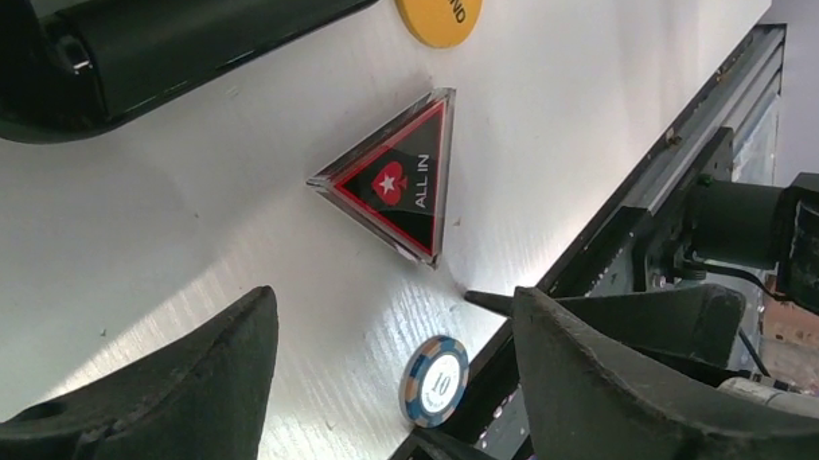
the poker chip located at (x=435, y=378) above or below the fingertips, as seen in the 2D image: Below
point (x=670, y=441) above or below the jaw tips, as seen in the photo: Below
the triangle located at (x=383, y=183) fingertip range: 5.9 cm
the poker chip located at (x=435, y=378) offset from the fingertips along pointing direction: 2.7 cm
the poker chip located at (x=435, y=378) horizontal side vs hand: Right
